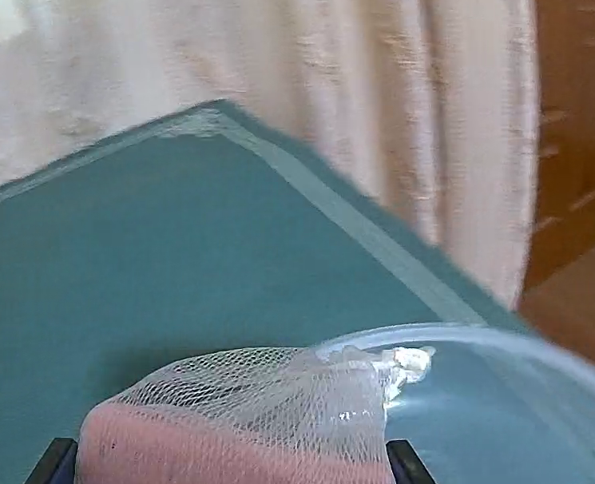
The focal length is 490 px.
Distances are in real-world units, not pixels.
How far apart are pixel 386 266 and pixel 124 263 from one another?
0.630 feet

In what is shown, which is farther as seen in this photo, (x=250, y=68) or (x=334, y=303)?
(x=250, y=68)

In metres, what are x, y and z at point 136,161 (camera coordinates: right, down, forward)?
(-0.172, -0.091, 0.512)

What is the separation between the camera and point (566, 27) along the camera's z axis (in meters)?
0.952

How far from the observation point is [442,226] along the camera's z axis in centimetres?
74.1

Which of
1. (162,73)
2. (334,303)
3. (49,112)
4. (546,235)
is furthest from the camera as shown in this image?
(546,235)

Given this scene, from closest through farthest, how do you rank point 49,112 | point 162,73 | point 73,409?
point 73,409 < point 49,112 < point 162,73

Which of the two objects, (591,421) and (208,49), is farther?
(208,49)

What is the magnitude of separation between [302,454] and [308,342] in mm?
175

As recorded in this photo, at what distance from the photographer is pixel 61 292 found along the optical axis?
0.338 meters

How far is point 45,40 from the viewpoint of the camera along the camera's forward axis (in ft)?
1.567

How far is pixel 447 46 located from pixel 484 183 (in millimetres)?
213

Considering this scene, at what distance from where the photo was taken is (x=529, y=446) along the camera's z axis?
0.187 metres

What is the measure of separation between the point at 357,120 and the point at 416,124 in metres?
0.080

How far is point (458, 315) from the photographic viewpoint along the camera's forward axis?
27.1 centimetres

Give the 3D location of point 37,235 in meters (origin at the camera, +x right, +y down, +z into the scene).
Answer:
(-0.242, -0.012, 0.418)

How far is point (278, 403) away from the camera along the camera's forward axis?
10.2 centimetres

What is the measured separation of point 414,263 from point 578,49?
1.053m

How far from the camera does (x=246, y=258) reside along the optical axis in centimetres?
33.9

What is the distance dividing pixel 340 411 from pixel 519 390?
0.131 metres

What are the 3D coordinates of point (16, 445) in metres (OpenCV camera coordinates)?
(-0.157, 0.111, 0.226)

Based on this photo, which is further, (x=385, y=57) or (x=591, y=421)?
(x=385, y=57)

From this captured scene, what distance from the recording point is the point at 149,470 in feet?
0.289
